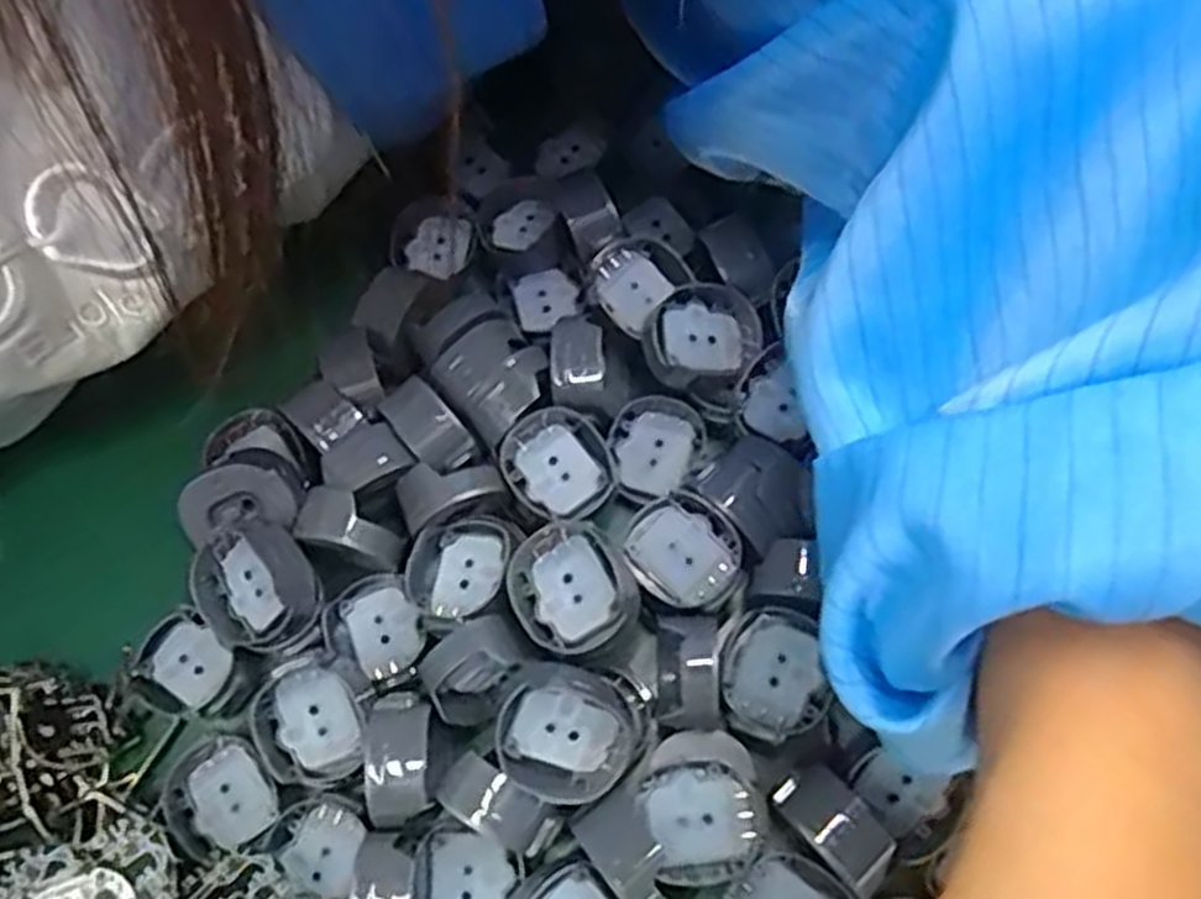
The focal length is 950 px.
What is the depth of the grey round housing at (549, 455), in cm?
24.2
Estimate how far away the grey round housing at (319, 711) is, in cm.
22.3
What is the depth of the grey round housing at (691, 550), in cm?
23.1
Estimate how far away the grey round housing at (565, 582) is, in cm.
21.8
